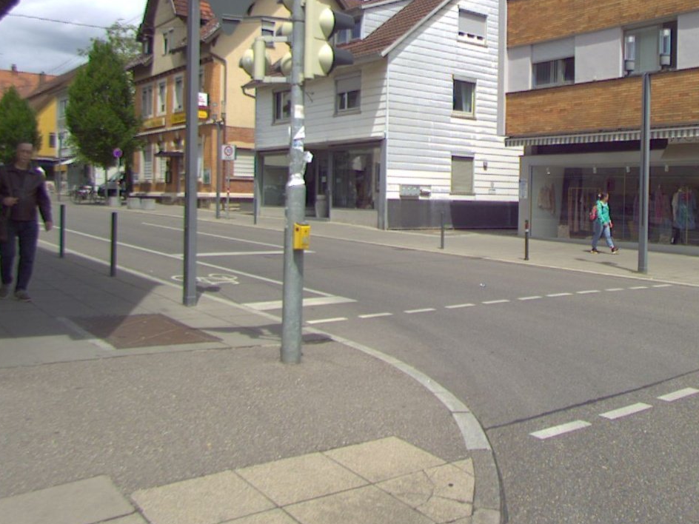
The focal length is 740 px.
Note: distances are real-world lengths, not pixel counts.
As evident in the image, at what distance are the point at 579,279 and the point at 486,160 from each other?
15.6 metres

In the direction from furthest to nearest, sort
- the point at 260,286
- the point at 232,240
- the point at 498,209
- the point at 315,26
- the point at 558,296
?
the point at 498,209
the point at 232,240
the point at 260,286
the point at 558,296
the point at 315,26

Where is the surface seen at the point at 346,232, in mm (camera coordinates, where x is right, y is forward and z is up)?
(-40, 23797, 942)

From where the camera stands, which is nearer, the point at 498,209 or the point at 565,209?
the point at 565,209

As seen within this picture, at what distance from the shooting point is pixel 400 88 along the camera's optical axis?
25.3 meters

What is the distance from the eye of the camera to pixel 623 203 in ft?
80.0

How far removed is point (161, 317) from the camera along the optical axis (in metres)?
8.05

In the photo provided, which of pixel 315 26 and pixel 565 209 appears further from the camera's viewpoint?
pixel 565 209

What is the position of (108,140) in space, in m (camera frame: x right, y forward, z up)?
(-12.79, 41.20, 6.33)

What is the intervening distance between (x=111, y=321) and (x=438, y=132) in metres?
20.2

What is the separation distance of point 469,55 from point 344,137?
220 inches

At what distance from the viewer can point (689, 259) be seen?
52.5 ft

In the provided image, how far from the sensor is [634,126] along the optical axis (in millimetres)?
18173

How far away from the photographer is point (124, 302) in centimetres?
894

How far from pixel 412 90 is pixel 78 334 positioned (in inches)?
800

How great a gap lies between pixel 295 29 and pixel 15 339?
3442mm

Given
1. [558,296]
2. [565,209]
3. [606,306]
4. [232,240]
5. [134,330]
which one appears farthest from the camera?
[565,209]

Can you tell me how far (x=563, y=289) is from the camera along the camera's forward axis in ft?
36.4

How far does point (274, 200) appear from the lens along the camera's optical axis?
33.9 m

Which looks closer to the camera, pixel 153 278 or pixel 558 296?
pixel 558 296

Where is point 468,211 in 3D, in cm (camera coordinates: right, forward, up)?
(448, 2735, 183)

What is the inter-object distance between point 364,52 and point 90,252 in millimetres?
13297

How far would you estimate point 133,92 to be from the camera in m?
47.2
